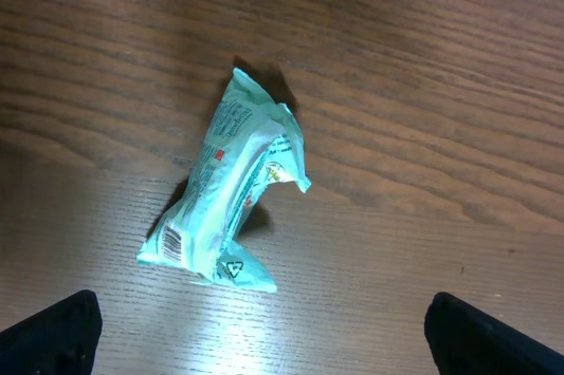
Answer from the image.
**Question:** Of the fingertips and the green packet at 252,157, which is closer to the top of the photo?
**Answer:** the green packet at 252,157

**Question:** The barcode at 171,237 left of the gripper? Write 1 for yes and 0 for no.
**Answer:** 1

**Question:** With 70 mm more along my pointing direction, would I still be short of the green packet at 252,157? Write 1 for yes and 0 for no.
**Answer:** 1

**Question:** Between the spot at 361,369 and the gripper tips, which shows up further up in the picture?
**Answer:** the gripper tips

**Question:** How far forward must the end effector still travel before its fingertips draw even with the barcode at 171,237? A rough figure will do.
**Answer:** 3 in

